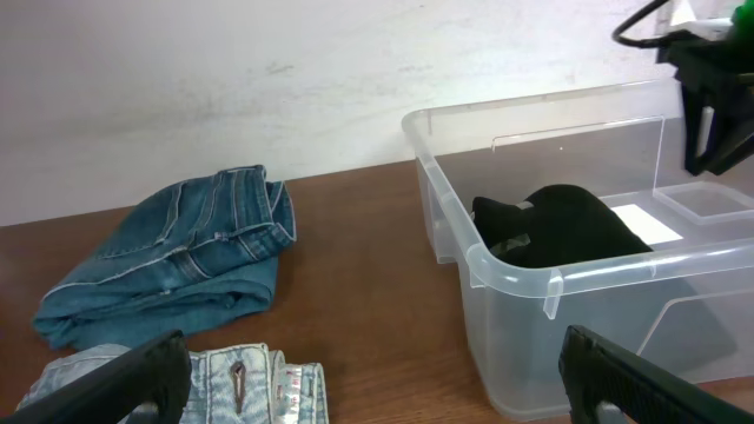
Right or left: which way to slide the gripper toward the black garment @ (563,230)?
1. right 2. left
1. right

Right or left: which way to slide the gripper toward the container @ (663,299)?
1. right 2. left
1. right

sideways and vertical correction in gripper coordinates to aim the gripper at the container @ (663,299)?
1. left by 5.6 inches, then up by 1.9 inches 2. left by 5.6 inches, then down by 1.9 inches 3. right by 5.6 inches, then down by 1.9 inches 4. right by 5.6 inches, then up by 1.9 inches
3. right by 5.6 inches, then down by 1.9 inches

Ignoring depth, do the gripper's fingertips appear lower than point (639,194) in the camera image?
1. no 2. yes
2. yes

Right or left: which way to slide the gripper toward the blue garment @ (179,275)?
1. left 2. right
1. left

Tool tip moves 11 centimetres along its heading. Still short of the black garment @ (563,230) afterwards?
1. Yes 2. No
1. Yes

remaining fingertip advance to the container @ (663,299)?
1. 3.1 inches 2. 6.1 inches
1. 3.1 inches

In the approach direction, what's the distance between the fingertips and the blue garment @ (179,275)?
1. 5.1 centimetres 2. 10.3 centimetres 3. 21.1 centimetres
3. 21.1 centimetres

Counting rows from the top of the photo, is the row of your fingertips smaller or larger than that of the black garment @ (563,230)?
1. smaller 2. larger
2. larger

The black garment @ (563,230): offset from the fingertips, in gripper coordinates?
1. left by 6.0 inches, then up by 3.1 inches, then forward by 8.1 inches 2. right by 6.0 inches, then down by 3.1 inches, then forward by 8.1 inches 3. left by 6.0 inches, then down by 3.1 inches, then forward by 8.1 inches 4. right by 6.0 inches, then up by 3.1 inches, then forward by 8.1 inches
2. right by 6.0 inches, then down by 3.1 inches, then forward by 8.1 inches

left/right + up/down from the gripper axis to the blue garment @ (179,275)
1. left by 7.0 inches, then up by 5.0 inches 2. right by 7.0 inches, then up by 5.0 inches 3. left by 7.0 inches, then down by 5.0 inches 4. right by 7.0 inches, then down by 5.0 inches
3. left by 7.0 inches, then down by 5.0 inches

